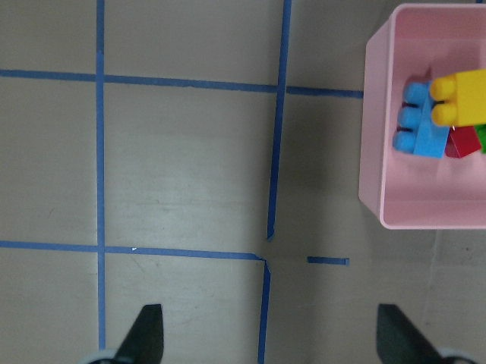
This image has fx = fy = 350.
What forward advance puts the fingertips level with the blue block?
About 0.298 meters along the axis.
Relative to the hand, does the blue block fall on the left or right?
Going by the photo, right.
